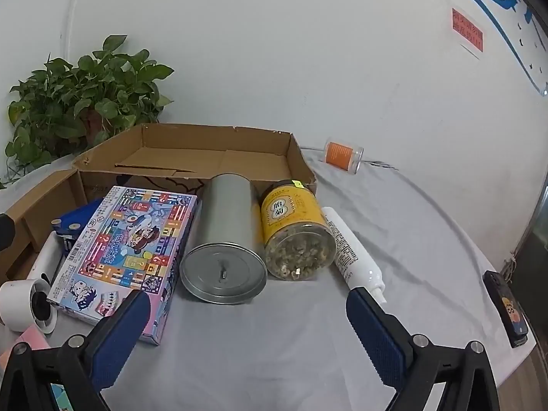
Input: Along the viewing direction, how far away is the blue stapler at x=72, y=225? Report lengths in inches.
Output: 9.1 in.
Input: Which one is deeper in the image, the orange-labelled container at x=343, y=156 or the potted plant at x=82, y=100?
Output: The orange-labelled container.
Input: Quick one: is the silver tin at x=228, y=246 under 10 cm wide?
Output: Yes.
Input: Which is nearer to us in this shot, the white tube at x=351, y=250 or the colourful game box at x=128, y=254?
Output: The colourful game box.
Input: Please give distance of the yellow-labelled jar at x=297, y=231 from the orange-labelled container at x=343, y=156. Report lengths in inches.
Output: 18.8 in.
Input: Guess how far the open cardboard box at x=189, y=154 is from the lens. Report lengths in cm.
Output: 61.4 cm.
